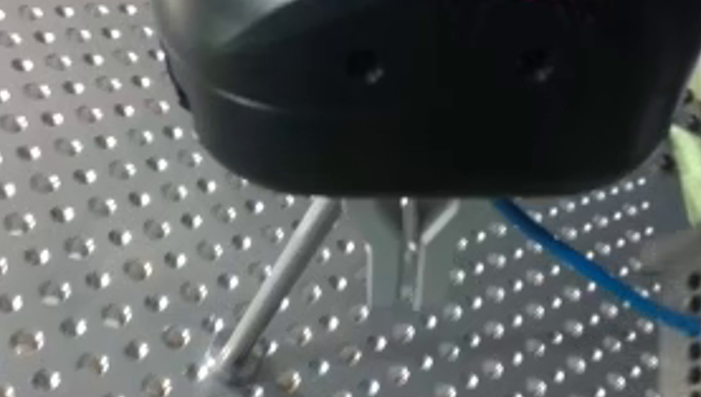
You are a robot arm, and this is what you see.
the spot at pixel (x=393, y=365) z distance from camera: 28.0 cm
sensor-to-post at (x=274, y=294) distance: 22.2 cm
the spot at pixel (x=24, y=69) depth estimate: 30.4 cm
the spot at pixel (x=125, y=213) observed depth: 27.4 cm
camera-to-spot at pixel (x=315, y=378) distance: 26.3 cm
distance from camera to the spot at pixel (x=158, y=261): 26.7 cm
